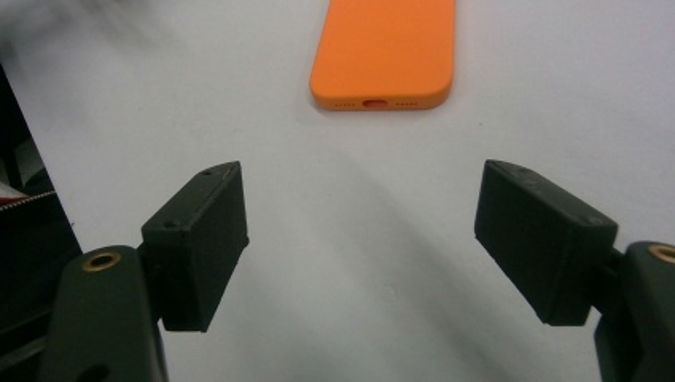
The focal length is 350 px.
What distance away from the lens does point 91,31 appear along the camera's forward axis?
28.9 centimetres

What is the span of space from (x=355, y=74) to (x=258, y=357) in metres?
0.14

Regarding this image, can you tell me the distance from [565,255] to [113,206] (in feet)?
0.69

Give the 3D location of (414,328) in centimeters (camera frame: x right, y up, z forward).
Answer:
(2.9, -5.1, 12.8)

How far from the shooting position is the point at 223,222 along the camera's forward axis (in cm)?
8.6

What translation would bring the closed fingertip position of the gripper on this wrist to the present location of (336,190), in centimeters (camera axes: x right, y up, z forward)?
(-0.9, 0.7, 5.2)

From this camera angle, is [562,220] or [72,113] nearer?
[562,220]

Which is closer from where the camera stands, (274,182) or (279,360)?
(279,360)

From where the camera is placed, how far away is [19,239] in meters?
0.20

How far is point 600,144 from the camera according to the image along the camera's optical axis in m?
0.15

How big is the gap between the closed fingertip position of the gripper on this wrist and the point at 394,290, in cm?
4.3

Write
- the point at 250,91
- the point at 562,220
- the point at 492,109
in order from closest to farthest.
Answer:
the point at 562,220 → the point at 492,109 → the point at 250,91

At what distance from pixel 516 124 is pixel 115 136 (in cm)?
23.3

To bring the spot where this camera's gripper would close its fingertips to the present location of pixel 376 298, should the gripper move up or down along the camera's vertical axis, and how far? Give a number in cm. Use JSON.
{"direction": "down", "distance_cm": 3.6}

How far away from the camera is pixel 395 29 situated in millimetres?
188

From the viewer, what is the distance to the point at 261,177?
6.98 inches

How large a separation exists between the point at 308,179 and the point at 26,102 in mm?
249

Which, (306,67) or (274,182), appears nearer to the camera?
(274,182)

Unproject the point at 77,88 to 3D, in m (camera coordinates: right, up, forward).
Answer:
(-0.193, 0.076, 0.255)

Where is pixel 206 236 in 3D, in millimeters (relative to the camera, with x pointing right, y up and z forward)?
(-28, -10, 75)

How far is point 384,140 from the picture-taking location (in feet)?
0.56

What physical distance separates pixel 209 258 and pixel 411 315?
84mm

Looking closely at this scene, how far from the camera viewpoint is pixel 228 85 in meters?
0.22

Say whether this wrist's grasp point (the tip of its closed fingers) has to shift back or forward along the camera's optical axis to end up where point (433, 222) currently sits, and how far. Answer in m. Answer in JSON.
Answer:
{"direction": "forward", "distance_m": 0.033}

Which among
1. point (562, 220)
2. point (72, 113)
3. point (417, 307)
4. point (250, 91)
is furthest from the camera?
point (72, 113)

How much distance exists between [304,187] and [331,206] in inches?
0.71

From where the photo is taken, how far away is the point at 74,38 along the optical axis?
289 millimetres
